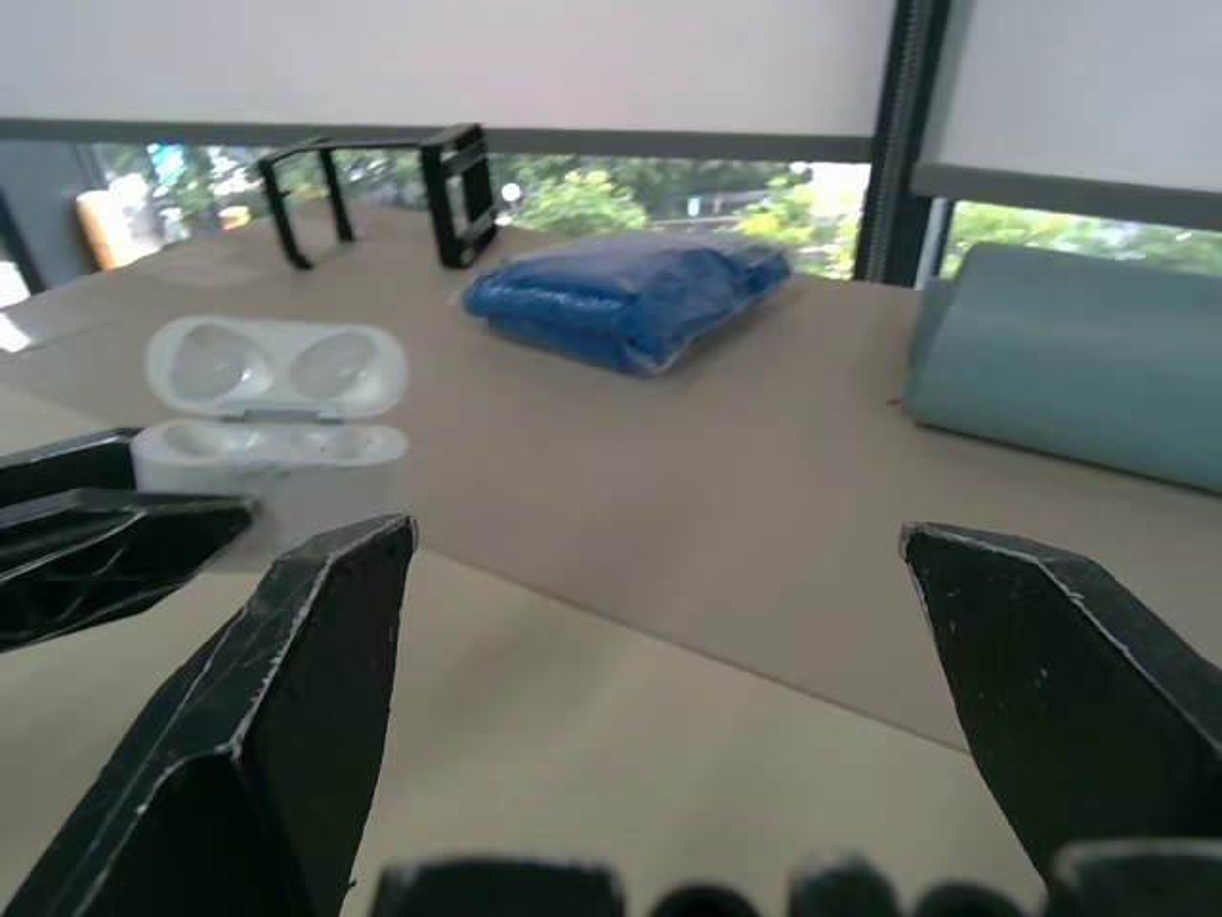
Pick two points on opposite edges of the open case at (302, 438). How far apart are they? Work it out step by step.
Physical size ≈ 5.2 cm
Edge pixels: (148, 429), (407, 445)
Size in the image = √((407 − 148)² + (445 − 429)²) = 259 px
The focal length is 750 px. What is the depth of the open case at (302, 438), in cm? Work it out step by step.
Depth = focal length × physical size / size in the image = 750 × 5.2 / 259 = 15.1 cm
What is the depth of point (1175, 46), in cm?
53.8
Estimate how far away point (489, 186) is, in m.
0.62
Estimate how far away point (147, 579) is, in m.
0.14
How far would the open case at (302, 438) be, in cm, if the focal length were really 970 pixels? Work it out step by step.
Depth = focal length × physical size / size in the image = 970 × 5.2 / 259 = 19.5 cm
